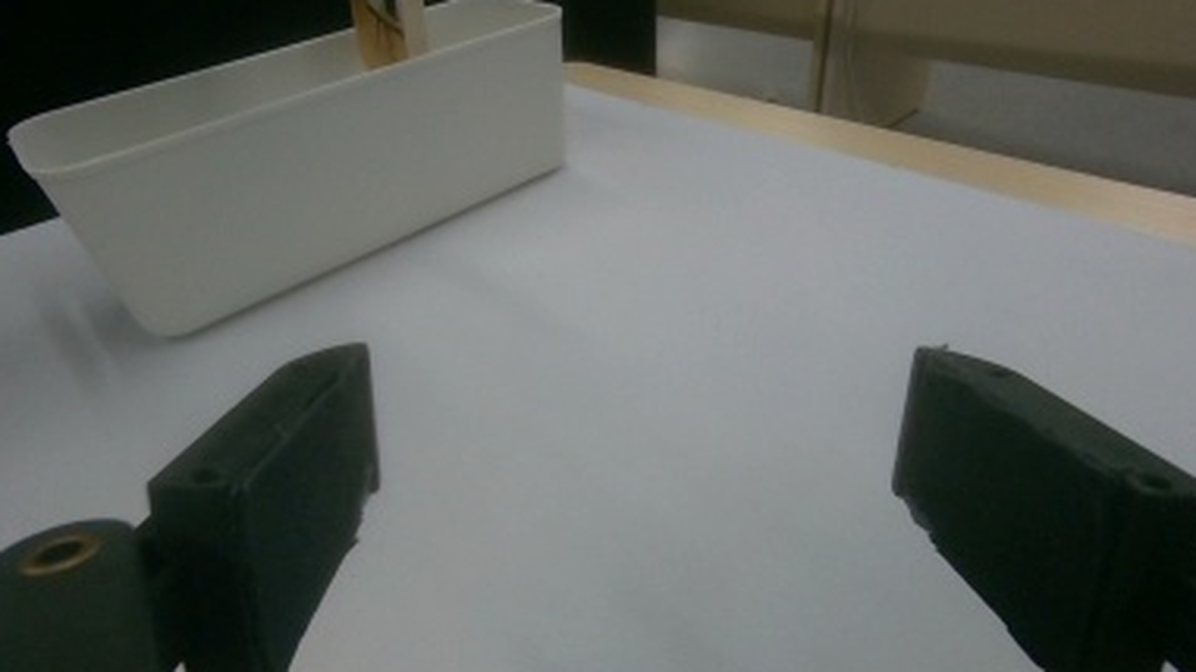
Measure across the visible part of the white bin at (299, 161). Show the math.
Real size ≈ 25.9 cm
Opposite edges: (80, 238), (561, 37)
Apparent size = sqrt((561 - 80)^2 + (238 - 37)^2) = 521 px
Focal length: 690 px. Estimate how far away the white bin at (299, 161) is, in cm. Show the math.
Depth = focal length * real size / apparent size = 690 * 25.9 / 521 = 34.3 cm
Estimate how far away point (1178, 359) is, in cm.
25.6
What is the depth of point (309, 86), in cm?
41.5
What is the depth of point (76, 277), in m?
0.392
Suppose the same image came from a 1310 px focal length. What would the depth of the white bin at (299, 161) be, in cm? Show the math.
Depth = focal length * real size / apparent size = 1310 * 25.9 / 521 = 65.1 cm
